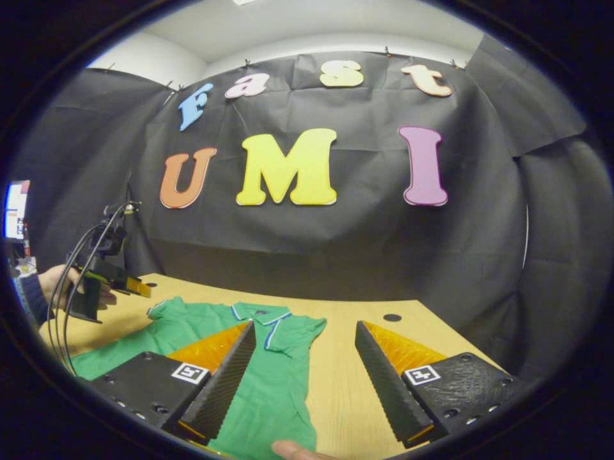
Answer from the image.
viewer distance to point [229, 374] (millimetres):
75
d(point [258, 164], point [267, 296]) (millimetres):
535
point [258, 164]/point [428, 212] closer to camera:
point [428, 212]
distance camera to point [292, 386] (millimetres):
237
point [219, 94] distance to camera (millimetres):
793
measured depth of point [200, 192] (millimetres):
721
